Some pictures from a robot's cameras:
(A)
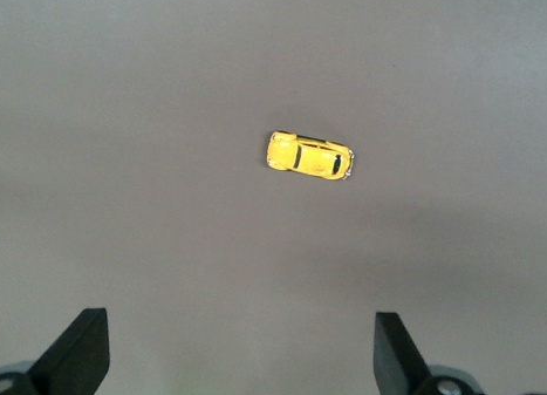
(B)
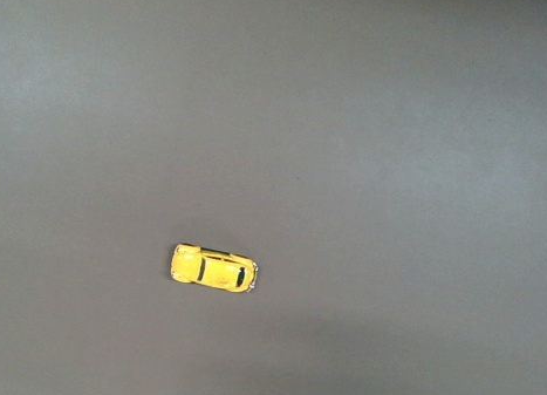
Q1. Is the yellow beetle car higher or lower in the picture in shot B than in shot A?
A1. lower

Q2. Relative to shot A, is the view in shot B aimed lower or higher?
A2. higher

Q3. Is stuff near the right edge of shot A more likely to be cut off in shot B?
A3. no

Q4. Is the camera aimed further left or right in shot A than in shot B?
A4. left

